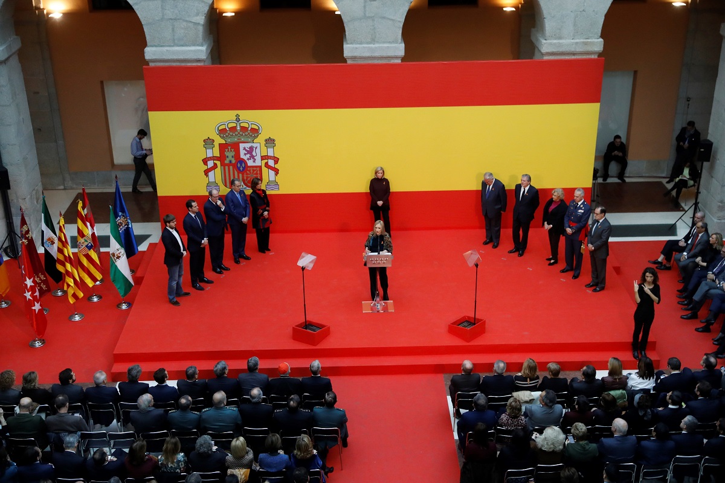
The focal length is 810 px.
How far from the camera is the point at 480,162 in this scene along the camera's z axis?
15.9 meters

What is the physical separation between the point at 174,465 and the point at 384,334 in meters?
4.58

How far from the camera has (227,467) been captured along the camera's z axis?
9117 millimetres

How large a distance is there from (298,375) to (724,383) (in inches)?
232

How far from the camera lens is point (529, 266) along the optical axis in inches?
581

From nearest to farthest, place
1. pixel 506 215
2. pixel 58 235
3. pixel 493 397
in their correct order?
pixel 493 397 → pixel 58 235 → pixel 506 215

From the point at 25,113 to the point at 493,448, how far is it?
1198cm

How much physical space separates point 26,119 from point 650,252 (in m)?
12.8

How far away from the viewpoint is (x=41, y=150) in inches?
764

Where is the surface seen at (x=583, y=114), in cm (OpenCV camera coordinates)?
(428, -246, 1563)

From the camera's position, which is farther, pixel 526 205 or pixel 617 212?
pixel 617 212

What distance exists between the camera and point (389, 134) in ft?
51.6

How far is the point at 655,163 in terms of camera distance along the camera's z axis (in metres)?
19.7

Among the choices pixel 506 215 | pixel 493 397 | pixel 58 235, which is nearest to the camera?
pixel 493 397

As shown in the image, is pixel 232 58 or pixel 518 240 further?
pixel 232 58

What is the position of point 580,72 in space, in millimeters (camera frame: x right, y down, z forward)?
(4156, -3225, 15352)

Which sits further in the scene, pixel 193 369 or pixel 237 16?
pixel 237 16

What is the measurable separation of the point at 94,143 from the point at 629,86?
1294 centimetres

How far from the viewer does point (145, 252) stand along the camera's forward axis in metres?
15.9

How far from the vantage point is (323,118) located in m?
15.6

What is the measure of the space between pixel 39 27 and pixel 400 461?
13.6m

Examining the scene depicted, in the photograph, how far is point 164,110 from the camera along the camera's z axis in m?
15.4

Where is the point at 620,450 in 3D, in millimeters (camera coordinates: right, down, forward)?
(2934, 2378, 9164)
